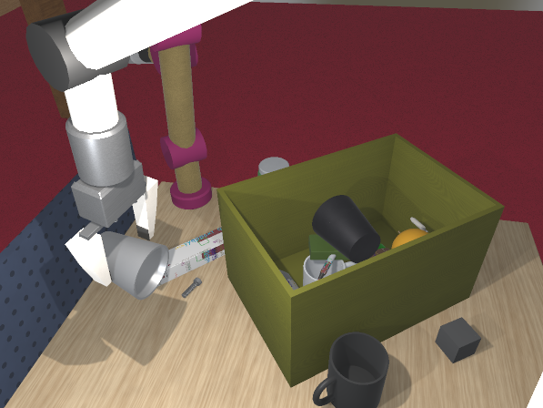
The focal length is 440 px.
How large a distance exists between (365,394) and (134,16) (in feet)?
1.84

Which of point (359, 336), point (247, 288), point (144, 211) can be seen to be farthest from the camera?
point (247, 288)

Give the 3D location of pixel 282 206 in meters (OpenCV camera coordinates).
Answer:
(0.020, 0.004, 0.825)

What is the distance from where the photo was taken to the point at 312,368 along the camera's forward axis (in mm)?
694

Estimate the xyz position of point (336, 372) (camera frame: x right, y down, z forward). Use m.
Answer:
(0.091, 0.235, 0.617)

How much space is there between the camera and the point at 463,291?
0.80 meters

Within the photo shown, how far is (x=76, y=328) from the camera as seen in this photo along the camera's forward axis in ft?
2.61

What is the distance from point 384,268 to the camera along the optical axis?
62.4 centimetres

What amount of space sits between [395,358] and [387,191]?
13.89 inches

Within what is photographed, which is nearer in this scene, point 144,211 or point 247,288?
point 144,211

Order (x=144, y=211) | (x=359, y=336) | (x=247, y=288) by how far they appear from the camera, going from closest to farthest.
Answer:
(x=144, y=211) → (x=359, y=336) → (x=247, y=288)

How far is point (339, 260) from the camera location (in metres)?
0.80

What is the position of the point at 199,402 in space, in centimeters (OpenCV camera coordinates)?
(-11.1, 30.5, 68.4)

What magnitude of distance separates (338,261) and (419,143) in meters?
1.93

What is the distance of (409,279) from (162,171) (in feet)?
6.24

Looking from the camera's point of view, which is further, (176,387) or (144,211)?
(176,387)

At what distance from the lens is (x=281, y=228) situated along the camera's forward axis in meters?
0.86

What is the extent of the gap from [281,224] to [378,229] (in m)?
0.25

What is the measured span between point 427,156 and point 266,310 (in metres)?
0.40

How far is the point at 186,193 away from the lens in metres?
1.04

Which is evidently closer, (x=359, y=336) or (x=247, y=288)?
(x=359, y=336)

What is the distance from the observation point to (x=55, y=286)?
875 mm

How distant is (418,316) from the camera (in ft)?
2.52
